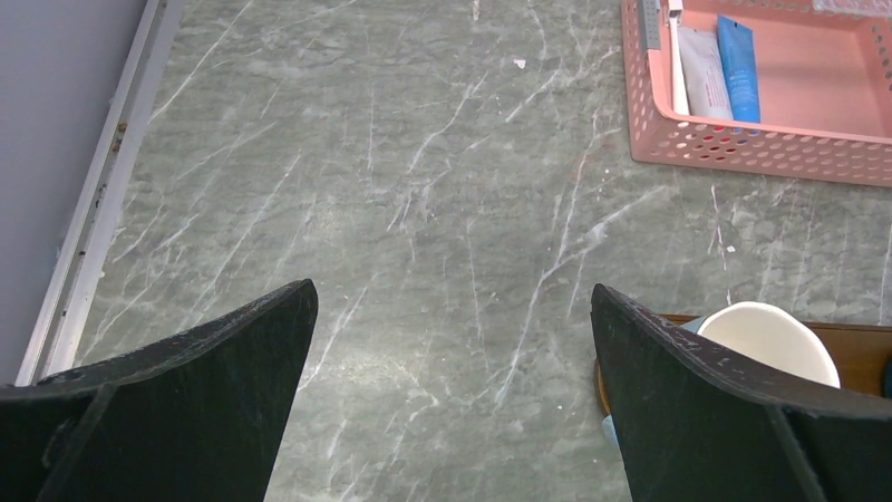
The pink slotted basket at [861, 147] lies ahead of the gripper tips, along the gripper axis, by 225 mm.
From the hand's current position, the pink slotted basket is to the right.
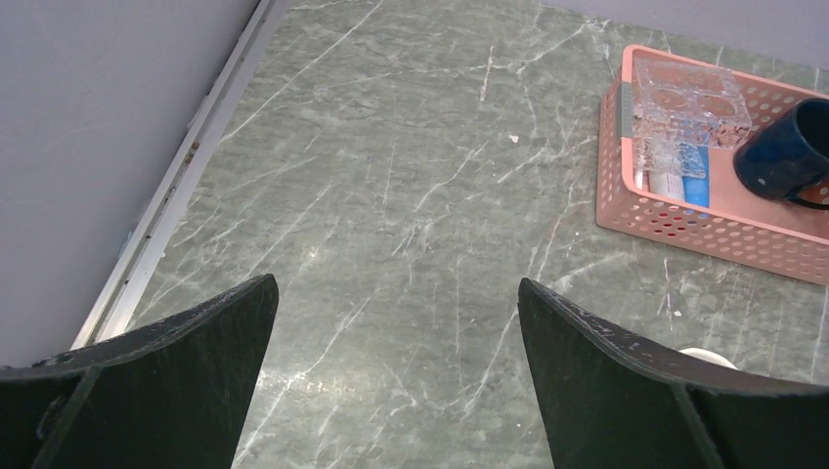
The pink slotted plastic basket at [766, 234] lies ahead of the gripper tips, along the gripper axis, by 177 mm.
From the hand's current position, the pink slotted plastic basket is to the right.
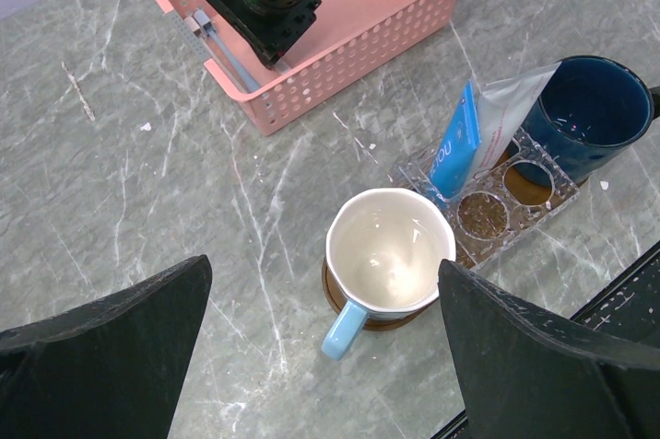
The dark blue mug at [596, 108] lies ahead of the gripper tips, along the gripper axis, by 226 mm.
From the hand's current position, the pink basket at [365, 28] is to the right.
